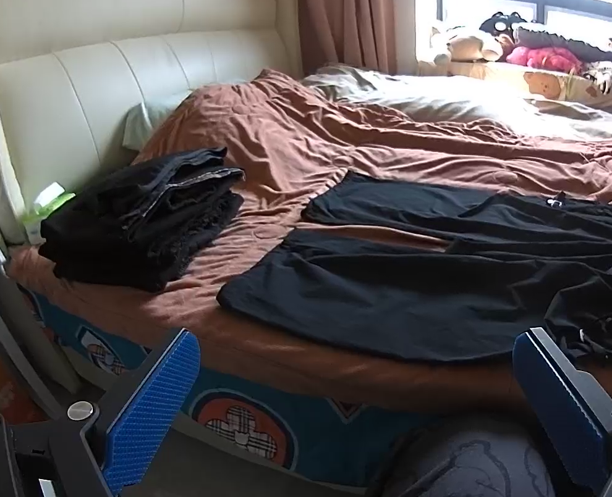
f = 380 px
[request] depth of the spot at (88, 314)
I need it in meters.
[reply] Approx. 0.471 m
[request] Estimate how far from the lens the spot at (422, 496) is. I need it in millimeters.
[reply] Approx. 229 mm
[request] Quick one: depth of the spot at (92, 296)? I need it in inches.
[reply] Approx. 18.4 in
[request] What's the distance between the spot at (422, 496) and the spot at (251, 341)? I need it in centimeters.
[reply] Approx. 23.1 cm
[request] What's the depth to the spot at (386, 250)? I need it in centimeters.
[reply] Approx. 55.0 cm
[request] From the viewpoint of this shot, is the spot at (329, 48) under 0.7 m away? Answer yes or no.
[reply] No
